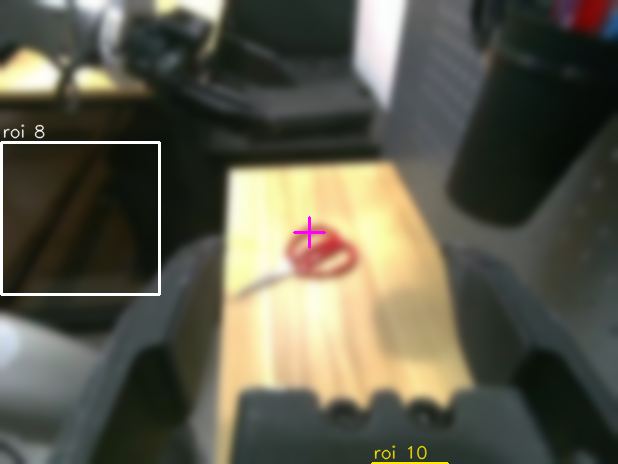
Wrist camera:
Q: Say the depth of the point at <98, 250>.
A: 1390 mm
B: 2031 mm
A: A
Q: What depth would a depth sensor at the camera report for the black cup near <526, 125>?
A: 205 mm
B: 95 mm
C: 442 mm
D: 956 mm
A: A
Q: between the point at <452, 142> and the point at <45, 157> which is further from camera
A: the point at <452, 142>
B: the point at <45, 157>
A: B
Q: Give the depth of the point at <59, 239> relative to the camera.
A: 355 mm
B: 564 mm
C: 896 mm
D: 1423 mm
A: D
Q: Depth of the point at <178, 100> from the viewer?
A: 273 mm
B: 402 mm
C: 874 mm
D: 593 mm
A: A
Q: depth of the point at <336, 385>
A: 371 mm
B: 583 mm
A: A
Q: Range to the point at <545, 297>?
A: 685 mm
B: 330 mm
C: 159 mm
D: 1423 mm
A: B
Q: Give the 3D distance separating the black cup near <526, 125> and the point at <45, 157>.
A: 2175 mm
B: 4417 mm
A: A
